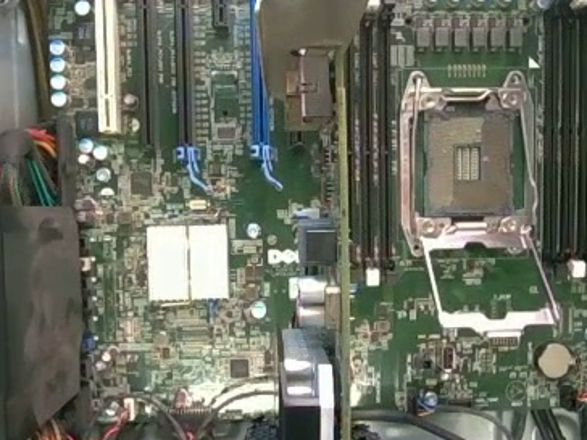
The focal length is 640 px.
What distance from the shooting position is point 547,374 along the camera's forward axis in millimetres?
361

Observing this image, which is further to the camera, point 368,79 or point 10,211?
point 368,79

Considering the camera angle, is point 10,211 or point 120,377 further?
point 120,377

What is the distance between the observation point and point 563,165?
0.36m

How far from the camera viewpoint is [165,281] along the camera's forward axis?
0.35 metres

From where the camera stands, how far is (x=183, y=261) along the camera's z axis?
1.148ft

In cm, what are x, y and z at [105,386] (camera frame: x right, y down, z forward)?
(-10.6, 9.4, 35.2)

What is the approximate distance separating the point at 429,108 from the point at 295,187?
0.09m

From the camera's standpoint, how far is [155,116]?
0.35 metres

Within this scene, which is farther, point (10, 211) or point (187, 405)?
point (187, 405)

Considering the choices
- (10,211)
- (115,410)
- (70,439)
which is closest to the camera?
(10,211)

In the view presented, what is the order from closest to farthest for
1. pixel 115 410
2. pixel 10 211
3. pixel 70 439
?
pixel 10 211 < pixel 70 439 < pixel 115 410

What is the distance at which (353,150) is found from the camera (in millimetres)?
356

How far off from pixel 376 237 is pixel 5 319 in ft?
0.65

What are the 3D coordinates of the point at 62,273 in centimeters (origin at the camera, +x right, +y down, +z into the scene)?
(-11.0, 2.6, 29.9)

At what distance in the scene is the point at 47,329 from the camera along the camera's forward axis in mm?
280

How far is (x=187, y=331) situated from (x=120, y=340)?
1.51 inches

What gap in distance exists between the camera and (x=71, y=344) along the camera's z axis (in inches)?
12.32

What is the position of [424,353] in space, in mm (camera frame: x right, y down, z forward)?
(75, 77, 362)

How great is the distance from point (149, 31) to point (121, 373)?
0.19 m

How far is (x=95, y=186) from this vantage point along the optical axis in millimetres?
349

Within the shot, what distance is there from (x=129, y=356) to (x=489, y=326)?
19.4 cm

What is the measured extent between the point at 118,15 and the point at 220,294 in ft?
0.53
